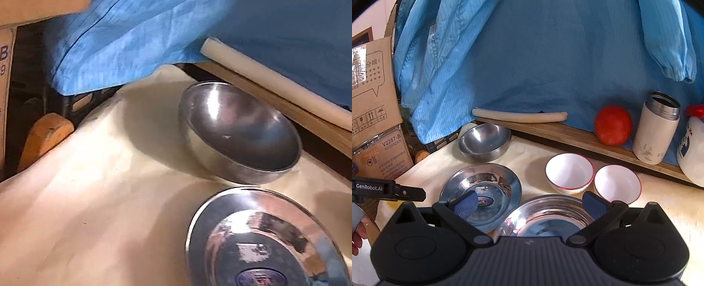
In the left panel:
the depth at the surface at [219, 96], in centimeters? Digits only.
33.3
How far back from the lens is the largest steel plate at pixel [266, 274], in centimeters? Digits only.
24.8
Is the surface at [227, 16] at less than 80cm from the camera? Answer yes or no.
yes
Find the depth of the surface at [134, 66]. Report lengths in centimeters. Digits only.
29.5
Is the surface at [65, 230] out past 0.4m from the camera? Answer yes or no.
no
